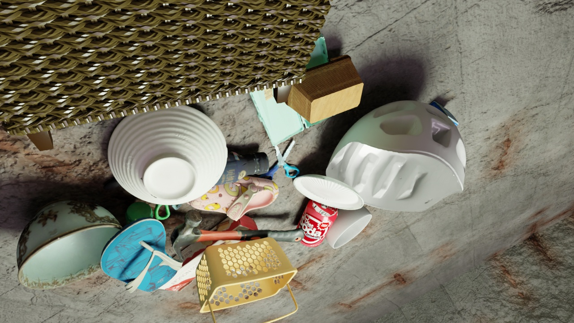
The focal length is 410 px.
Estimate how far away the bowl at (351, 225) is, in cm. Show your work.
Opposite edges: (327, 241), (365, 207)
True size ~ 13.4 cm
Size in the image = sqrt((365 - 327)**2 + (241 - 207)**2) = 51 px
Depth = focal length * true size / size in the image = 410 * 13.4 / 51 = 107.7 cm
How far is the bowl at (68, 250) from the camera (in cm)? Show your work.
Opposite edges: (23, 229), (120, 229)
True size ~ 15.4 cm
Size in the image = 120 - 23 = 97 px
Depth = focal length * true size / size in the image = 410 * 15.4 / 97 = 65.1 cm
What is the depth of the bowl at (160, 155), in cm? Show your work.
Opposite edges: (107, 155), (227, 155)
True size ~ 17.7 cm
Size in the image = 227 - 107 = 120 px
Depth = focal length * true size / size in the image = 410 * 17.7 / 120 = 60.5 cm
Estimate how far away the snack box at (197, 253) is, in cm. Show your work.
Opposite edges: (159, 288), (249, 216)
True size ~ 26.5 cm
Size in the image = sqrt((249 - 159)**2 + (288 - 216)**2) = 115 px
Depth = focal length * true size / size in the image = 410 * 26.5 / 115 = 94.5 cm
